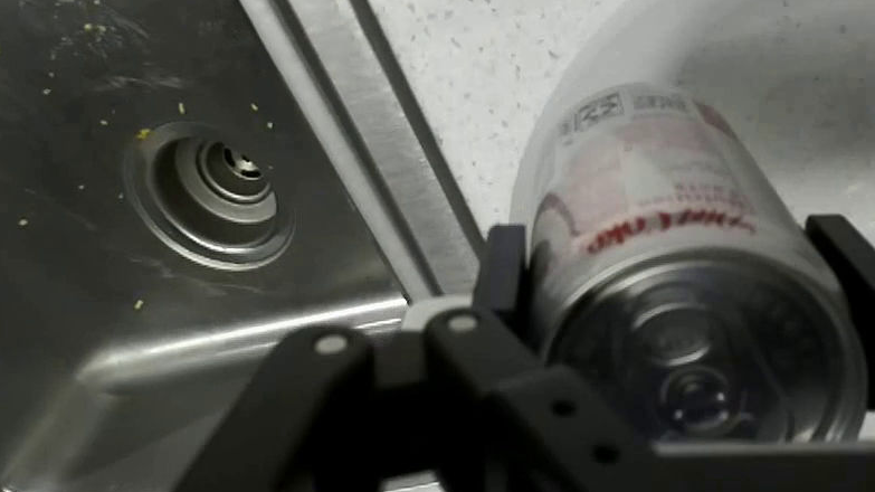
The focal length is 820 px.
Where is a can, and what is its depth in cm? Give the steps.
Pixel: (690, 304)
Edge pixels: (530, 262), (824, 262)
Apparent size = 824 - 530 = 294 px
Real size ≈ 5.2 cm
Depth = focal length × real size / apparent size = 820 × 5.2 / 294 = 14.5 cm
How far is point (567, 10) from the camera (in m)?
0.295
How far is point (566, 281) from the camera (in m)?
0.140
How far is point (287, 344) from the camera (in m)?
0.117
